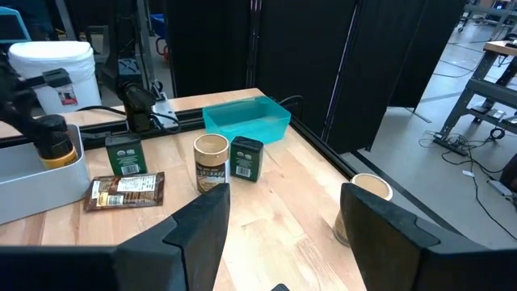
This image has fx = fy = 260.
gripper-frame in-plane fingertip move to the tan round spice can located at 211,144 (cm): left 9.3, down 9.4
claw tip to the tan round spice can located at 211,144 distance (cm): 34.0
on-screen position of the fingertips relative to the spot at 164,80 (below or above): below
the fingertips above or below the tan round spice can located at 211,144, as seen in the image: below
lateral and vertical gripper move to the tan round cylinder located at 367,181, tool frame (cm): right 14.7, down 12.8
